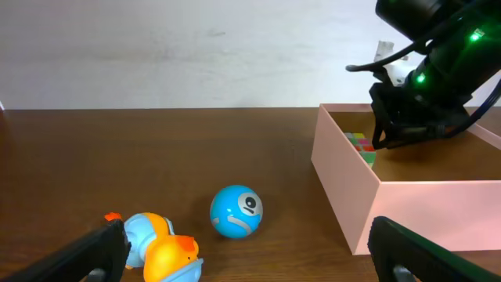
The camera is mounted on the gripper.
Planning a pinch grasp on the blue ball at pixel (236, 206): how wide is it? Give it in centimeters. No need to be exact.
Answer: Best guess: 5 centimeters.
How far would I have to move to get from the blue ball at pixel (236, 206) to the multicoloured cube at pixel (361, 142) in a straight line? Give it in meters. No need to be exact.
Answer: Looks like 0.22 meters.
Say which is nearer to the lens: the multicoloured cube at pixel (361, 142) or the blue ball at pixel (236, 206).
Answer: It's the blue ball.
